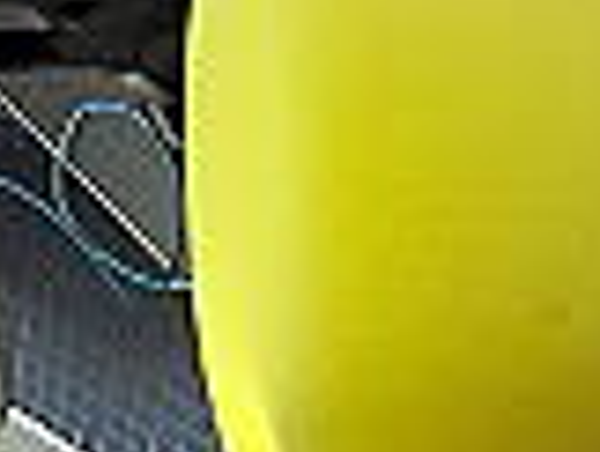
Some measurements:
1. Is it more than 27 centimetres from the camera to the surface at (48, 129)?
Yes
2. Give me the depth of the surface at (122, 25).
Approximately 38.0 centimetres.
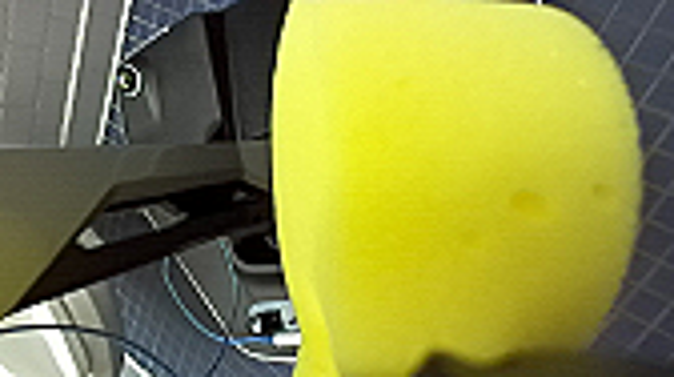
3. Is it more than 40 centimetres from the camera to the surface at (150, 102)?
Yes
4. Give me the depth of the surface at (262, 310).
Approximately 50.6 centimetres.
